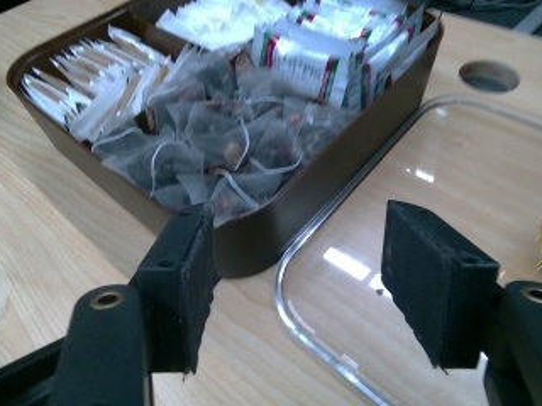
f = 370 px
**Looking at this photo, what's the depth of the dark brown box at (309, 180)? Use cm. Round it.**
20cm.

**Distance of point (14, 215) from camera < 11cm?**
No.

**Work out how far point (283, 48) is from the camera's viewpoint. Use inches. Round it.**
10in.

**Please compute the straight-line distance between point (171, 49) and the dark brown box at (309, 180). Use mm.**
203mm.

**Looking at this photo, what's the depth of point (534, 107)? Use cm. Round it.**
30cm.

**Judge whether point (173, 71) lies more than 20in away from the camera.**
No.

